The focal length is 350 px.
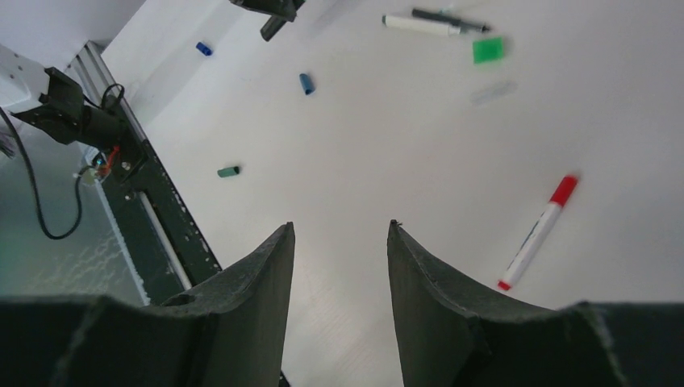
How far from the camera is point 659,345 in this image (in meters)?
0.03

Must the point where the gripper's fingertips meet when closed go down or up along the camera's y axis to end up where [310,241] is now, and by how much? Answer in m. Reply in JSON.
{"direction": "down", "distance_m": 0.041}

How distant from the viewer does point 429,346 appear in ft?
0.25

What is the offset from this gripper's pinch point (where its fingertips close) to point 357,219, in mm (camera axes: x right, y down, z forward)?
(16, 13, 252)

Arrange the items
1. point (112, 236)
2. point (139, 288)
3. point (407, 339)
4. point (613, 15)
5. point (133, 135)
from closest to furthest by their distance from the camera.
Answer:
point (407, 339), point (613, 15), point (139, 288), point (112, 236), point (133, 135)

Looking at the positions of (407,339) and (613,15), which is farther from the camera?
(613,15)

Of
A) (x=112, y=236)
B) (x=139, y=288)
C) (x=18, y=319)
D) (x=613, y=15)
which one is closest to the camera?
(x=18, y=319)

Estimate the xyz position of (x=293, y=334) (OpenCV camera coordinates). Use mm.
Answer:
(-59, 162, 397)

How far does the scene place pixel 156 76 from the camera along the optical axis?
627mm

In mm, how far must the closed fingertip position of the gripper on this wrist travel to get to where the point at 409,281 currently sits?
55

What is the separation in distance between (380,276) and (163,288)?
317 mm

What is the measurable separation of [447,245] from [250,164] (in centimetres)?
28.6

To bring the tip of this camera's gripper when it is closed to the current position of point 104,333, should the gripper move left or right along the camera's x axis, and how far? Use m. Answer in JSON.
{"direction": "left", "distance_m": 0.023}

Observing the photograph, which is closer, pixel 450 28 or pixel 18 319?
pixel 18 319

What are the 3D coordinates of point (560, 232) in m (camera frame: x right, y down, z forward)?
(0.199, 0.036, 0.319)

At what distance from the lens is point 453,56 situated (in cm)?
40.7

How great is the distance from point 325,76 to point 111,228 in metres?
0.42

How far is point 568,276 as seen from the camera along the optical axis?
0.31 metres

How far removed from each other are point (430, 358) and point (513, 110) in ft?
1.15

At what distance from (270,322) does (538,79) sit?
0.38 metres

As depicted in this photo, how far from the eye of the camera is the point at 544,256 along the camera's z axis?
318 millimetres

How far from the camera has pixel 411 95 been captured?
0.41 meters

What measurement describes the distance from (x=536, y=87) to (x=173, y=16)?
0.65 m

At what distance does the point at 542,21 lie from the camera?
37.6 cm

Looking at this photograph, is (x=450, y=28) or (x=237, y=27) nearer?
(x=450, y=28)

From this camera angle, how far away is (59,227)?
622 mm

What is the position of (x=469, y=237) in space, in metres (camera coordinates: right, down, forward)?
(0.125, 0.044, 0.349)
